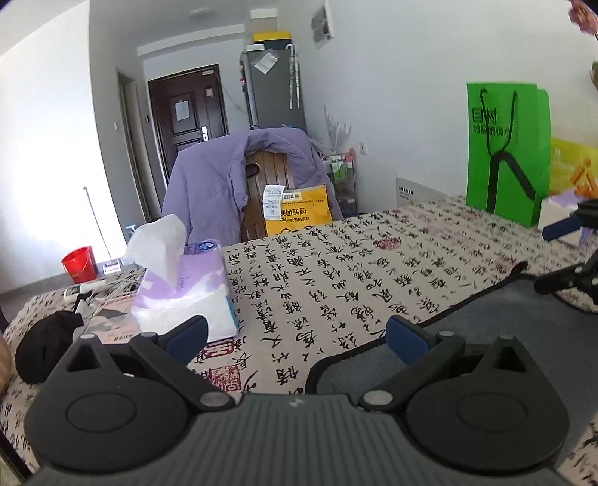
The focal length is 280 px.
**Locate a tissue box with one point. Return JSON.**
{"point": [187, 295]}

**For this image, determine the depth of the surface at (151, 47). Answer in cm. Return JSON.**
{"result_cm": 304.1}

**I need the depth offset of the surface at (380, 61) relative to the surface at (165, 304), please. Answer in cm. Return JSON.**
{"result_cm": 101.2}

